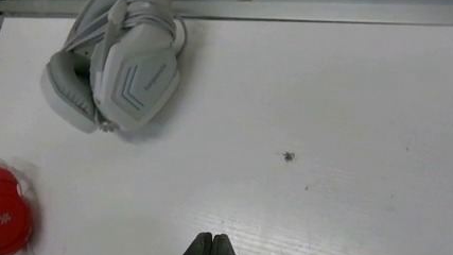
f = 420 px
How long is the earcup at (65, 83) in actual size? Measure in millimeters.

My estimate is 85 mm.

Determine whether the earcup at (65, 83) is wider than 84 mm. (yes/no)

No.

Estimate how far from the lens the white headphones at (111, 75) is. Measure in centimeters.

43.0 cm from the camera.

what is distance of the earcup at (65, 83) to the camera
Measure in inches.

It's 17.5 in away.

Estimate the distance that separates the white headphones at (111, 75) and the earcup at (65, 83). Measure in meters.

approx 0.057 m

